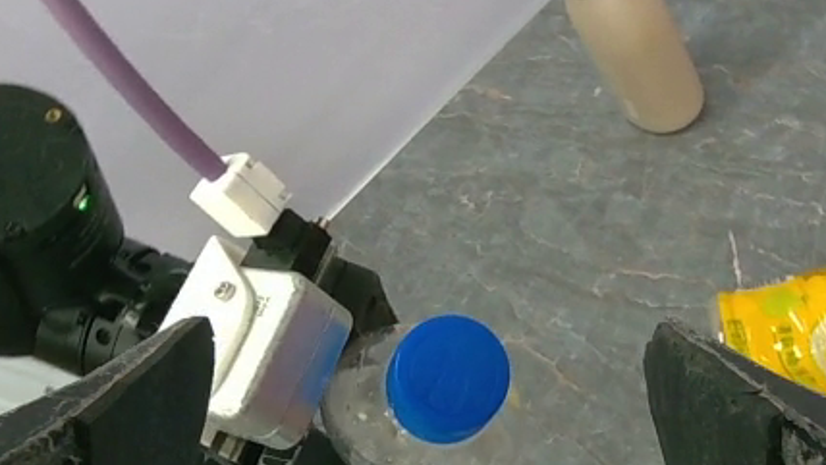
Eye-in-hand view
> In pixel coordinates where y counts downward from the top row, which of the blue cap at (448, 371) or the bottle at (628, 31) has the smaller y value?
the bottle
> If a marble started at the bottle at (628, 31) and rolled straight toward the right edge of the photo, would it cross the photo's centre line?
no
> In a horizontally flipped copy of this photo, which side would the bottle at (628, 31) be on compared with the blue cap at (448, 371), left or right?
left
